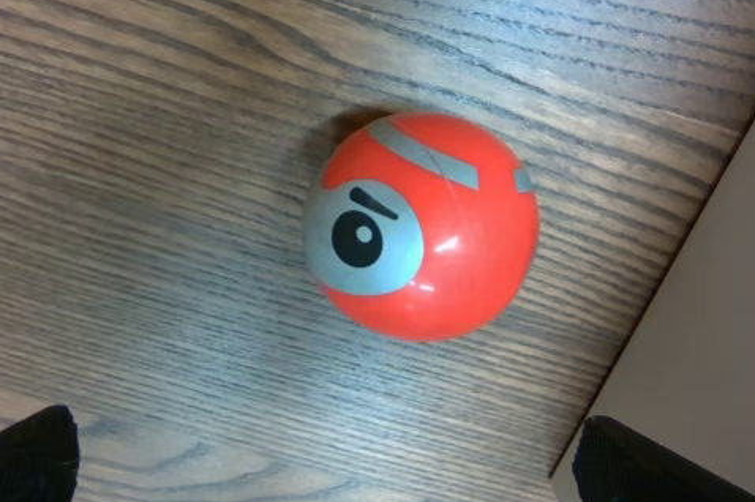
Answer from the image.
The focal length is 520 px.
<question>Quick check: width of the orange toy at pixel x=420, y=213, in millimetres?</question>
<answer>Something like 52mm.</answer>
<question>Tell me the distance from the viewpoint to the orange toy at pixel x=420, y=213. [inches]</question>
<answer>That's 4.2in.</answer>
